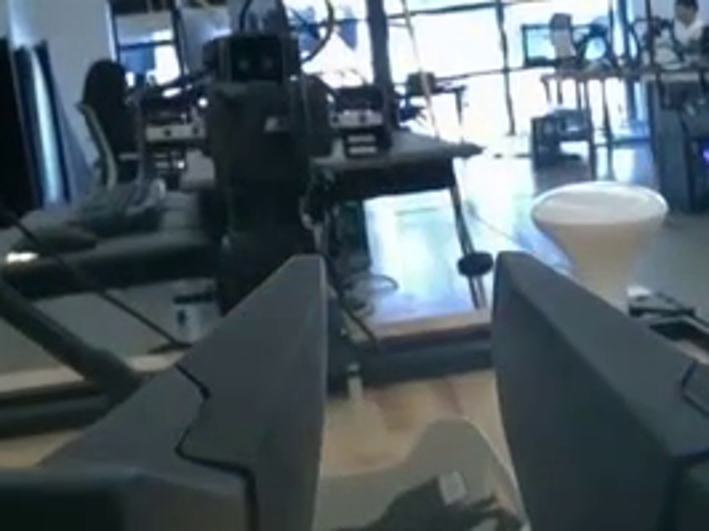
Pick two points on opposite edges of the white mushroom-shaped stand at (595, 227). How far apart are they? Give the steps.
True size ≈ 8.0 cm
Edge pixels: (537, 200), (643, 251)
Size in pixels = sqrt((643 - 537)^2 + (251 - 200)^2) = 118 px
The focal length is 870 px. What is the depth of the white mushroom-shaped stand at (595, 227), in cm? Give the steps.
Depth = focal length * true size / size in pixels = 870 * 8.0 / 118 = 59.0 cm
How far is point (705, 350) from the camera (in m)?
0.75
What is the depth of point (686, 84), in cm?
526.3
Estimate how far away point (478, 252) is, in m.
1.47
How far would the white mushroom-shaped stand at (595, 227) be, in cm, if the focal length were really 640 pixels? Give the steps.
Depth = focal length * true size / size in pixels = 640 * 8.0 / 118 = 43.4 cm
